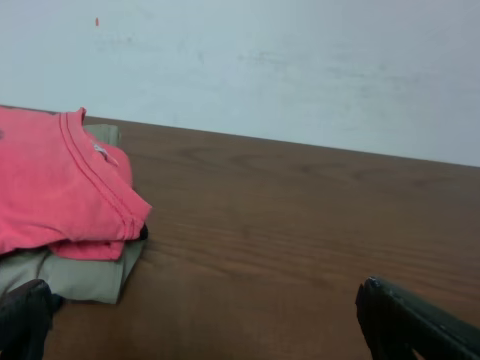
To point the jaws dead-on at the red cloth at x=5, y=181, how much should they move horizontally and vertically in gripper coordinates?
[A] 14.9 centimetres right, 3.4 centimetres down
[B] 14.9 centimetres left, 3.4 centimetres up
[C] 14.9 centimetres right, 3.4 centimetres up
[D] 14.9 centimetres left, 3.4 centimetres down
[D]
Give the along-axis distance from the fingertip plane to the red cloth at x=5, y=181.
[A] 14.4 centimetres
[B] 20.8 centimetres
[A]
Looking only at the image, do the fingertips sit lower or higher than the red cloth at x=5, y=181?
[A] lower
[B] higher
[A]
